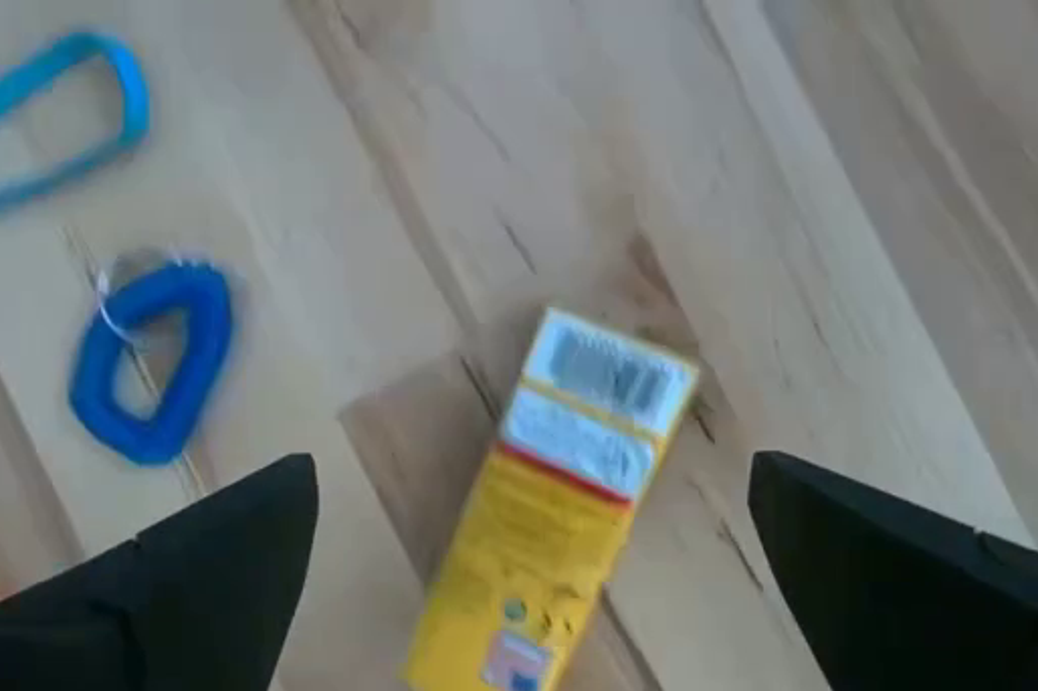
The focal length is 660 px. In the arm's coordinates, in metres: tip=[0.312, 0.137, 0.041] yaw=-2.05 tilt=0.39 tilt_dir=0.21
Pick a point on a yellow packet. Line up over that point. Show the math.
Yellow packet: pixel (564, 514)
Where the gripper would land: (576, 439)
Error right in the picture ≈ -0.003 m
Error up in the picture ≈ -0.016 m
Picture right, in the arm's axes = (cos(yaw), sin(yaw)) = (cos(-2.05), sin(-2.05)) = (-0.461, -0.887)
Picture up, in the arm's axes = (-sin(yaw), cos(yaw)) = (0.887, -0.461)
Move = error right × picture right + error up × picture up = -0.003 × (-0.461, -0.887) + (-0.016) × (0.887, -0.461) = (-0.013, 0.010) m
Goal = tip + move = (0.312, 0.137) + (-0.013, 0.010) = (0.299, 0.147) m
Distance to move = √((-0.013)² + 0.010²) = 0.016 m
Lined up already (within 0.02 m)? 0.016 < 0.02, so yes
